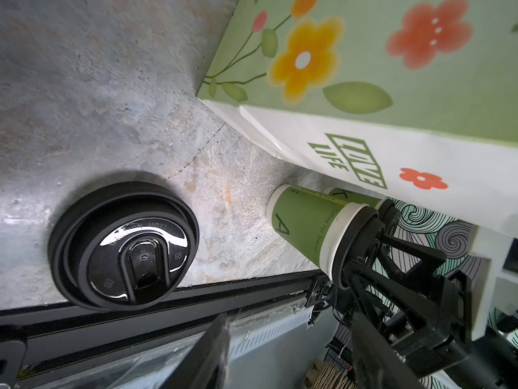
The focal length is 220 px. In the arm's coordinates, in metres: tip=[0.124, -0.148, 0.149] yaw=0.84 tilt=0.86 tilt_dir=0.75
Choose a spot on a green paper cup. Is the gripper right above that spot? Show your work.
Green paper cup: at (308, 216)
Spot straight below the gripper: (173, 217)
Error right in the image: about 0.118 m
Error up in the image: about -0.046 m
Image right, in the arm's axes = (cos(yaw), sin(yaw)) = (cos(0.84), sin(0.84)) = (0.667, 0.745)
Image up, in the arm's axes = (-sin(yaw), cos(yaw)) = (-0.745, 0.667)
Move = error right * image right + error up * image up = 0.118 * (0.667, 0.745) + (-0.046) * (-0.745, 0.667) = (0.113, 0.057) m
New position = tip + move = (0.124, -0.148) + (0.113, 0.057) = (0.237, -0.091) m
Length of the move = sqrt(0.113^2 + 0.057^2) = 0.127 m
Lined up (within 0.02 m)? 0.127 >= 0.02, so no
